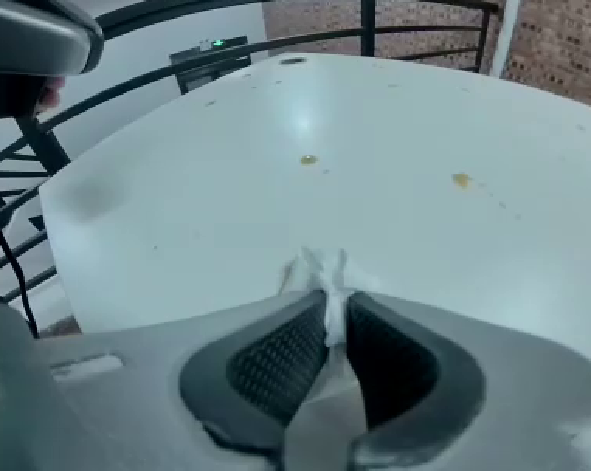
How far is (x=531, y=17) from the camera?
2.367 ft

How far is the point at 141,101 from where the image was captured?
4.239 metres

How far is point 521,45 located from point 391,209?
95.67 inches

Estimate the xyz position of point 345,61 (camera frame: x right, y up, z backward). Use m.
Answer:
(0.092, 0.354, -0.385)

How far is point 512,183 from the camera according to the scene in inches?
5.39

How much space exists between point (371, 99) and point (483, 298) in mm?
259

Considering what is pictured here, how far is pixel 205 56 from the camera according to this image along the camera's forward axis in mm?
639

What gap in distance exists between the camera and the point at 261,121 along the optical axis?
0.252 m

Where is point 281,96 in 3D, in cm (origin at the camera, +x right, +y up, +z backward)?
(-2.6, 19.3, -29.5)

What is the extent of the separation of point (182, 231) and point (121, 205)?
8.6cm

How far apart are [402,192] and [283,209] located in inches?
3.38

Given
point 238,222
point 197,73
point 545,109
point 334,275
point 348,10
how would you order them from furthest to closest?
point 197,73
point 348,10
point 545,109
point 238,222
point 334,275

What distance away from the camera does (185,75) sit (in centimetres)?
456.8

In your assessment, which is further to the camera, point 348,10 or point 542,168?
point 348,10

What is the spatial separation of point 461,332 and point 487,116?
0.280 m

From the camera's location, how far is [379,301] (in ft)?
0.314

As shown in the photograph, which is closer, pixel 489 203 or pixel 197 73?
pixel 489 203

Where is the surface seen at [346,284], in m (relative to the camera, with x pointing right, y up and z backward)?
(0.024, -0.024, -0.113)

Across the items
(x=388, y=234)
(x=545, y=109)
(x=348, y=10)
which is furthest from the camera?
(x=348, y=10)

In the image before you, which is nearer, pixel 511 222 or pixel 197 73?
pixel 511 222

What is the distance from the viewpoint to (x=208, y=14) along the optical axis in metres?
3.752

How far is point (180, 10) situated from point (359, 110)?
28.78 inches

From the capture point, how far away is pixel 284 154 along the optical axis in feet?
0.670
